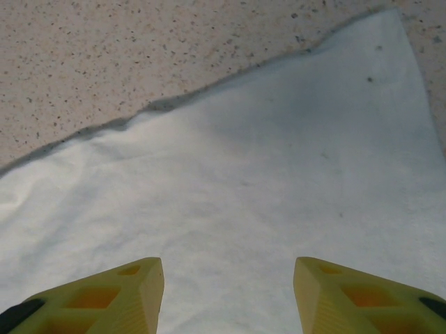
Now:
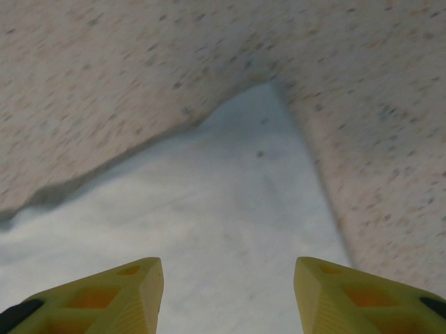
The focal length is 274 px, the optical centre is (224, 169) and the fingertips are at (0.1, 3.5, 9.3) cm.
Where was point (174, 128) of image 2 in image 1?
[285, 53]
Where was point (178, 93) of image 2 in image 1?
[293, 23]
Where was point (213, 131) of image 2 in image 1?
[323, 57]
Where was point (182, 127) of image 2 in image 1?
[293, 52]
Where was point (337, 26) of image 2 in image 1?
out of view
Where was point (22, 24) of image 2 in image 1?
out of view
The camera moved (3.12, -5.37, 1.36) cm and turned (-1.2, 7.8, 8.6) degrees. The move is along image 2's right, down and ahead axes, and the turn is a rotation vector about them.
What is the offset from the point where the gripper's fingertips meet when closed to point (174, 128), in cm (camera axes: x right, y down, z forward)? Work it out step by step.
In image 1: (285, 53)
Lens distortion: small
Corrected for the turn = (285, 53) rotated by (1.2, -7.8, -8.6) degrees = (229, 43)
Shift in y = 43 − 128 = -85 px
Pixels from centre = 43 − 169 = -126 px
Depth = (focal length × move down − pixels from centre × move ahead) ÷ shift = (274 × (-5.37) − (-126) × 1.36) ÷ (-85) = (-1471.38 − (-171.36)) ÷ (-85) = -1300.02 ÷ (-85) = 15.3 cm
Right of the camera = (x − centre x) × depth ÷ focal length = (174 − 224) × 15.3 ÷ 274 = -2.8 cm
Down from the camera = (y − centre y) × depth ÷ focal length = (128 − 169) × 15.3 ÷ 274 = -2.3 cm
From the fingertips = (right, down, depth) − fingertips = (-2.8, -2.3, 15.3) − (0.1, 3.5, 9.3) = (-2.9, -5.8, 6.0) cm
Between the fingers? no
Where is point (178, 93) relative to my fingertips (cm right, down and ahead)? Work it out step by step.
In image 1: (293, 23)
Lens distortion: small
Corrected for the turn = (293, 23) rotated by (1.2, -7.8, -8.6) degrees = (232, 13)
Shift in y = 13 − 93 = -80 px
Pixels from centre = 13 − 169 = -156 px
Depth = (focal length × move down − pixels from centre × move ahead) ÷ shift = (274 × (-5.37) − (-156) × 1.36) ÷ (-80) = (-1471.38 − (-212.16)) ÷ (-80) = -1259.22 ÷ (-80) = 15.7 cm
Right of the camera = (x − centre x) × depth ÷ focal length = (178 − 224) × 15.7 ÷ 274 = -2.6 cm
Down from the camera = (y − centre y) × depth ÷ focal length = (93 − 169) × 15.7 ÷ 274 = -4.4 cm
From the fingertips = (right, down, depth) − fingertips = (-2.6, -4.4, 15.7) − (0.1, 3.5, 9.3) = (-2.7, -7.9, 6.4) cm
Between the fingers? no
